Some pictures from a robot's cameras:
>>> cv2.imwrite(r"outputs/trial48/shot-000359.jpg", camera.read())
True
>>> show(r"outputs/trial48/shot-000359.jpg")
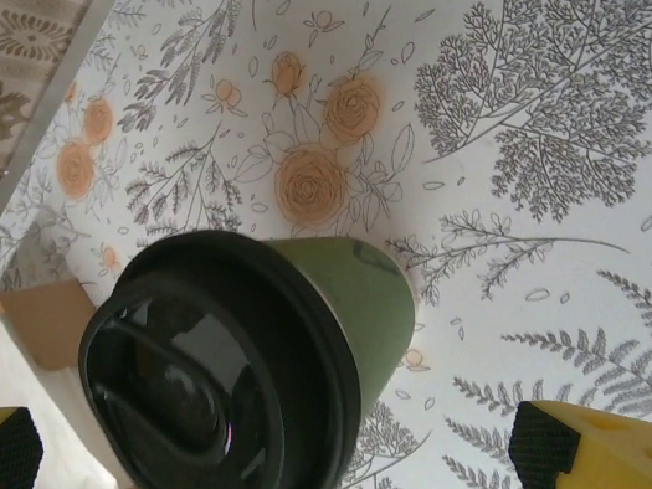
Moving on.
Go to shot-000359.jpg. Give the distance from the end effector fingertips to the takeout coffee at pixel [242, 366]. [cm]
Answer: 2.4 cm
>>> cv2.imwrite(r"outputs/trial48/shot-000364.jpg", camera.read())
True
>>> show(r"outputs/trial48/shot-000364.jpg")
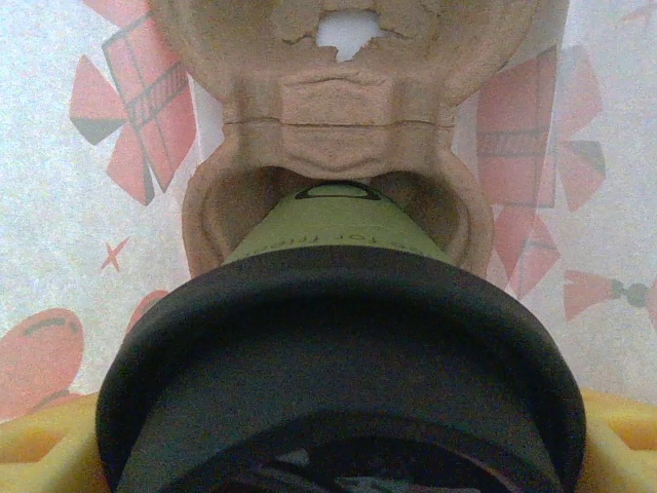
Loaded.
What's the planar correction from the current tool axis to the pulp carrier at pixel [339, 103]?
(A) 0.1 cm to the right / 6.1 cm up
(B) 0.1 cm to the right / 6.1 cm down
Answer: A
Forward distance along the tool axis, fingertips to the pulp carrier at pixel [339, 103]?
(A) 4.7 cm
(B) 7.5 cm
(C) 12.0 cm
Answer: A
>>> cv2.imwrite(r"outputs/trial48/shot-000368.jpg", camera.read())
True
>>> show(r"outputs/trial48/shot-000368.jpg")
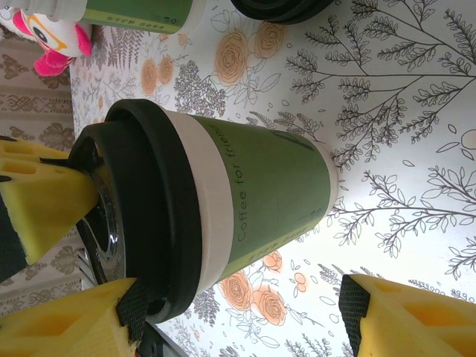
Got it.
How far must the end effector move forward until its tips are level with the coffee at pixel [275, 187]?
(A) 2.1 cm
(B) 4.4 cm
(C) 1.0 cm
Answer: B
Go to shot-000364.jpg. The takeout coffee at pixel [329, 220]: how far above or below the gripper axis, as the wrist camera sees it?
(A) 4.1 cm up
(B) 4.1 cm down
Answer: A
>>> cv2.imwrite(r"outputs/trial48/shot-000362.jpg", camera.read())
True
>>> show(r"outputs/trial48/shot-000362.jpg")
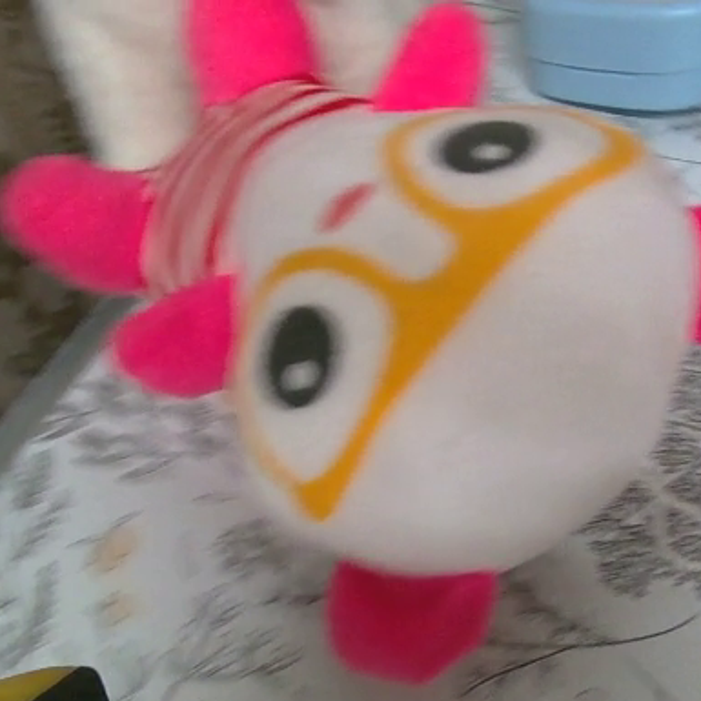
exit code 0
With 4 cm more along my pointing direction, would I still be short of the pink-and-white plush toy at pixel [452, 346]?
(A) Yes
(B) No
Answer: A
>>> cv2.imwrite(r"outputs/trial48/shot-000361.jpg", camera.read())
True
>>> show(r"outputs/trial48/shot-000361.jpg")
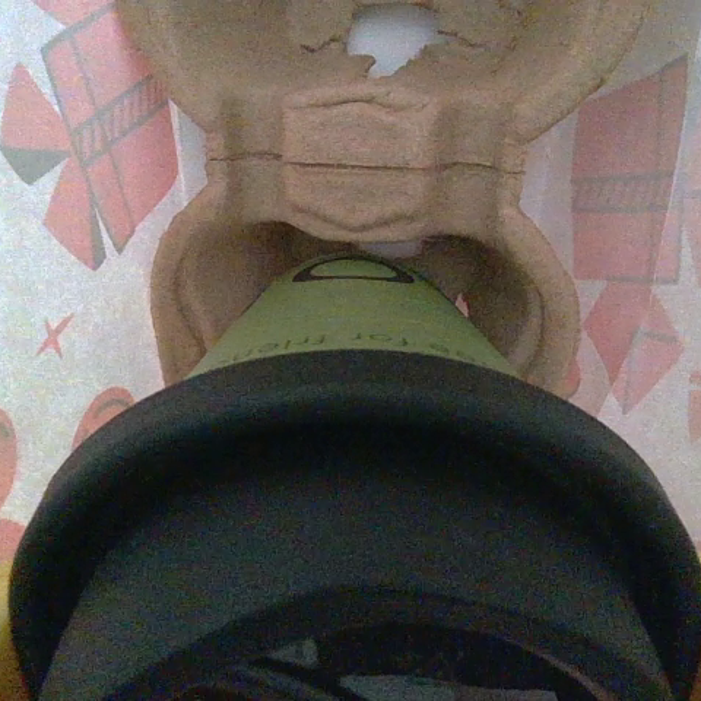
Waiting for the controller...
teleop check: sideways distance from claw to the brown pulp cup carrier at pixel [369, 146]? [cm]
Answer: 0.4 cm to the right
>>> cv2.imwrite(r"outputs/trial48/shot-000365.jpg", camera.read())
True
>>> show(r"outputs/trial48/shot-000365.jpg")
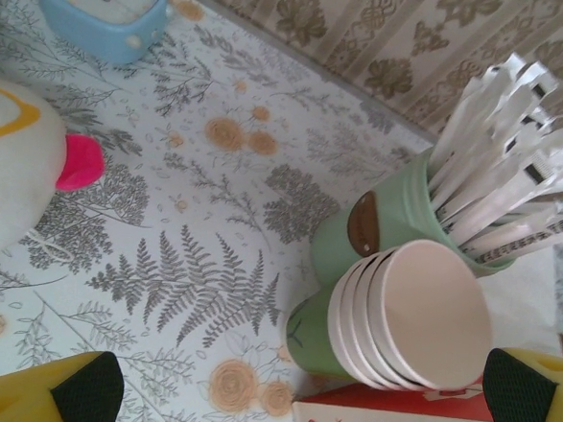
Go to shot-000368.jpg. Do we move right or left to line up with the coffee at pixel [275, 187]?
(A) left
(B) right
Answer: B
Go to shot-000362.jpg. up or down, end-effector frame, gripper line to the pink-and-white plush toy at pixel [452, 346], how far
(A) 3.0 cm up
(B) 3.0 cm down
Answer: A
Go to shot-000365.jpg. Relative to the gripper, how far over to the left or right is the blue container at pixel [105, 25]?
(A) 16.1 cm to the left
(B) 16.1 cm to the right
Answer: A
